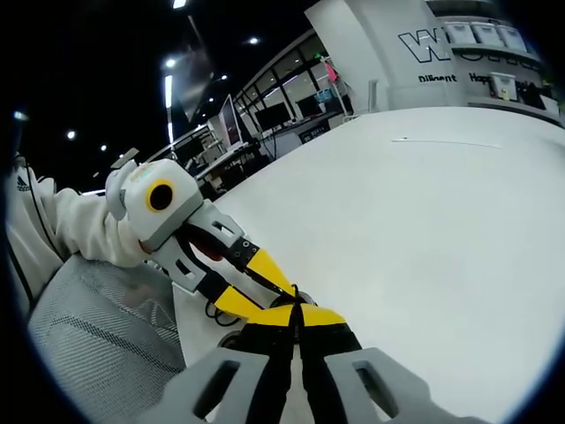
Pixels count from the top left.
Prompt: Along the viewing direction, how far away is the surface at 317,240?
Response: 22cm, roughly.

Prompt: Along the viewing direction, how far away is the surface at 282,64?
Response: 317cm, roughly.

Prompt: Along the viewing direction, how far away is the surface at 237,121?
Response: 71cm, roughly.

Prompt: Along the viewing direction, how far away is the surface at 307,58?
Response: 272cm, roughly.

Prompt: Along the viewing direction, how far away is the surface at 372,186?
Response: 27cm, roughly.

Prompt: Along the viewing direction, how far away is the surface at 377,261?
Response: 16cm, roughly.

